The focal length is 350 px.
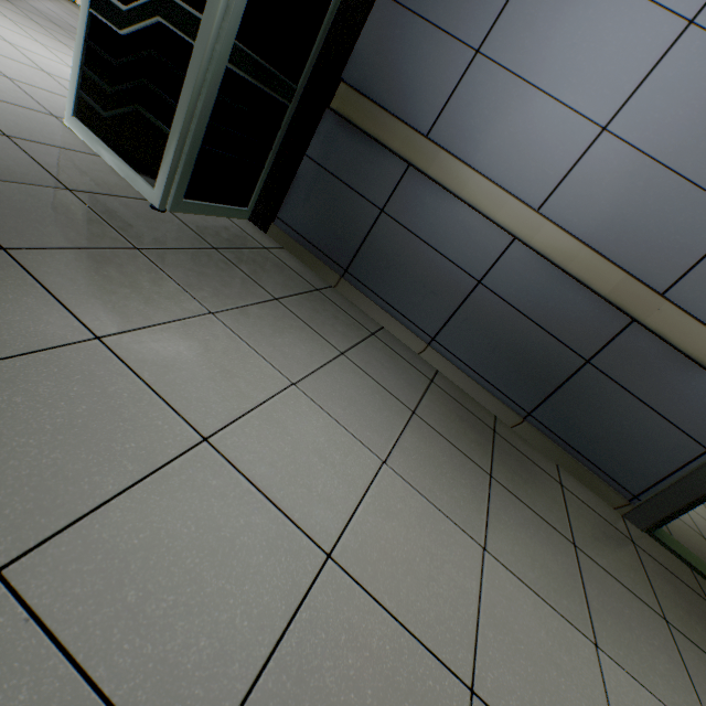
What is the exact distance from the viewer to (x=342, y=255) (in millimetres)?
2607

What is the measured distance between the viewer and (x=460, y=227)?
2248 millimetres

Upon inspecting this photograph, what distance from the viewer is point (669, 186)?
5.96 feet

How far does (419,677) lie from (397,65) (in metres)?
2.86

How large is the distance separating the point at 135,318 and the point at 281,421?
0.67 metres

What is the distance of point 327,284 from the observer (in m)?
2.66

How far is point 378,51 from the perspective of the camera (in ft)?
7.11

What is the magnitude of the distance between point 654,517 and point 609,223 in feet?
6.07

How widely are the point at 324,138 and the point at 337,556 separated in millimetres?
2507

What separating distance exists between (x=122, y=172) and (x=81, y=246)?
3.22 ft

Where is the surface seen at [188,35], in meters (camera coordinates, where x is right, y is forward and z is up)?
(-0.81, 1.73, 1.56)

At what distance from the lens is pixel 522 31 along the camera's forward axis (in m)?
1.88

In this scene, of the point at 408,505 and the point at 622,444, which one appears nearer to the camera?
the point at 408,505

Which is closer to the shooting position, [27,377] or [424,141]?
[27,377]

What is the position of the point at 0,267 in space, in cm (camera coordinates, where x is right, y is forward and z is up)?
(-116, 116, 28)

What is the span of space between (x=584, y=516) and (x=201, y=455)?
2117 mm

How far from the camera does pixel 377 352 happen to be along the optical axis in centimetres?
222

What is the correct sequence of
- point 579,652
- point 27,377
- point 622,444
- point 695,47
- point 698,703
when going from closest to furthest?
point 27,377 → point 579,652 → point 698,703 → point 695,47 → point 622,444

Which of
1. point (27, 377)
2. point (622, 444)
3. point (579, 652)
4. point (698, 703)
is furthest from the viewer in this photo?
point (622, 444)

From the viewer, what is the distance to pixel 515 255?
2.17 metres

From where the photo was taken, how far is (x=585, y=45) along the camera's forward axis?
1.80 m

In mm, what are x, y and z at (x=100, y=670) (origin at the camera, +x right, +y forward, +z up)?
(-441, 618, -555)

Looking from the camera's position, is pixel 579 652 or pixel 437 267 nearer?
pixel 579 652
